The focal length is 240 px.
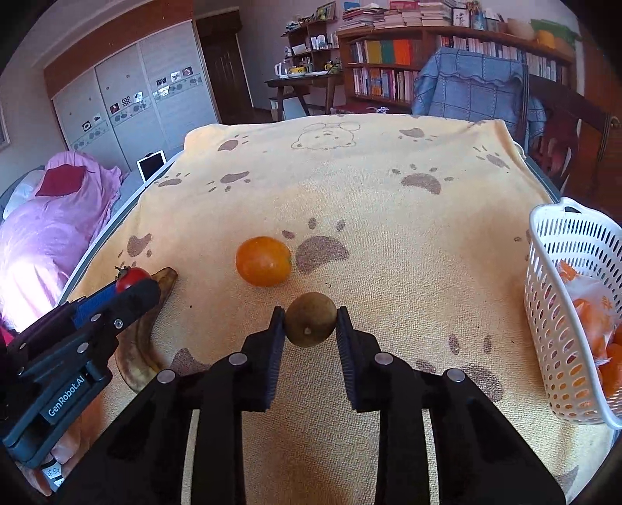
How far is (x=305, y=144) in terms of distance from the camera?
342 mm

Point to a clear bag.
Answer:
(594,311)

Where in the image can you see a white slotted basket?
[551,311]

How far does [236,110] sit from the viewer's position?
4355 millimetres

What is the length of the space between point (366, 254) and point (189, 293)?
0.509 feet

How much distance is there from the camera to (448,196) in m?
0.217

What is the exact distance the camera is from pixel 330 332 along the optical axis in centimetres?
11.3

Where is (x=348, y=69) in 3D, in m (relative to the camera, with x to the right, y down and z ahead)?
(0.315, -1.432, 1.429)

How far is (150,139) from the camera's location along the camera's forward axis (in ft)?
8.450

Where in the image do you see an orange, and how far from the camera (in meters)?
(263, 262), 0.166 meters

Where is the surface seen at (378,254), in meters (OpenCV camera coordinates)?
(0.056, 0.000, 0.188)

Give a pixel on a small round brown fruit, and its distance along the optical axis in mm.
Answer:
[311,319], 109 mm

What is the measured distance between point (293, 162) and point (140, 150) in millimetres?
3584

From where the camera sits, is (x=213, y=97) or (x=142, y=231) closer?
(x=142, y=231)

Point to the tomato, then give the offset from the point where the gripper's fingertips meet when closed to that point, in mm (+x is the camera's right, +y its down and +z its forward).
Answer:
(130, 277), offset (-113, -22, -9)

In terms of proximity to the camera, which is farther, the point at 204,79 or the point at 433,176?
the point at 204,79

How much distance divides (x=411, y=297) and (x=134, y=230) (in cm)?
34.1

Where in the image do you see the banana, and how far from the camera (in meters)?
[144, 342], 0.149 meters

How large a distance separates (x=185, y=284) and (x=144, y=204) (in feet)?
0.672

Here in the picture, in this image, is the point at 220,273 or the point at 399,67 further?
the point at 399,67

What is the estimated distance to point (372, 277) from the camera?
0.574 ft

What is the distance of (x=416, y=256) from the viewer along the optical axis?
0.589 ft

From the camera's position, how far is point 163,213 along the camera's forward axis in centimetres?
28.5
